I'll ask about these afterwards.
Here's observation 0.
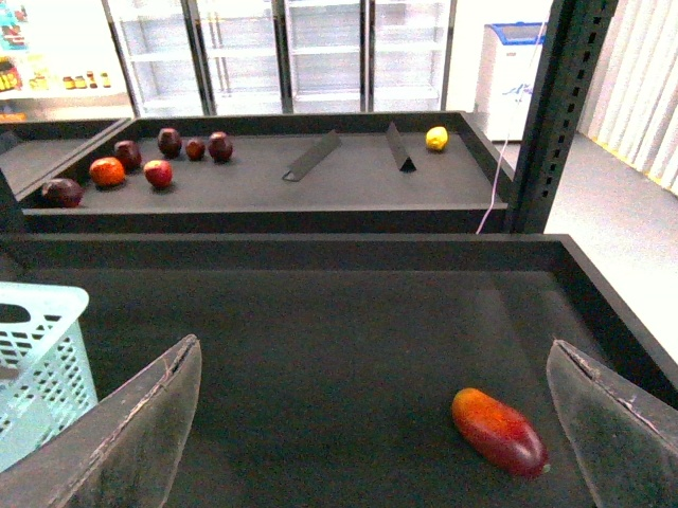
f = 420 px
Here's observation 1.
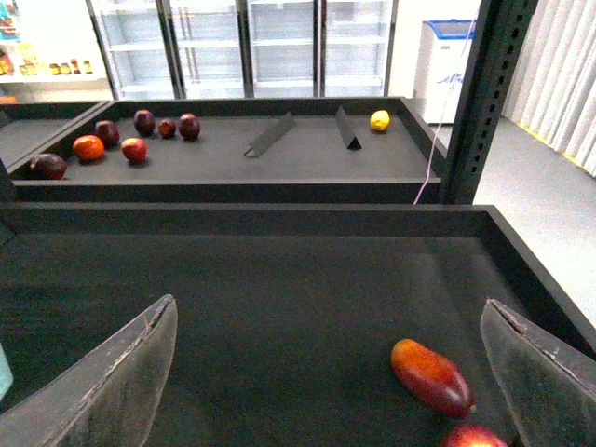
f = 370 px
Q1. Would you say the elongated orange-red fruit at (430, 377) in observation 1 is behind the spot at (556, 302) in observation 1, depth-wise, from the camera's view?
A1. no

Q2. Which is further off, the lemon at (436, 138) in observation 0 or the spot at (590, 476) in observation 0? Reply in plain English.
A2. That's the lemon at (436, 138) in observation 0.

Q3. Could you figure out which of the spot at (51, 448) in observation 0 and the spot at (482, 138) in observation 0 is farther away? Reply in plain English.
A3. The spot at (482, 138) in observation 0 is the farther one.

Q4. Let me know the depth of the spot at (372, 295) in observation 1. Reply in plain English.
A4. Depth: 67.9 centimetres.

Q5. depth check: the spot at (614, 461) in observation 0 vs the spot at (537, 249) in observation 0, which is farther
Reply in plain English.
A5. The spot at (537, 249) in observation 0 is more distant.

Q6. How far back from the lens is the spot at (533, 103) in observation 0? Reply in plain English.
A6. About 72.5 centimetres from the camera.

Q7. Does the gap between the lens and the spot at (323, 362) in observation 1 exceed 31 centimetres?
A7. yes

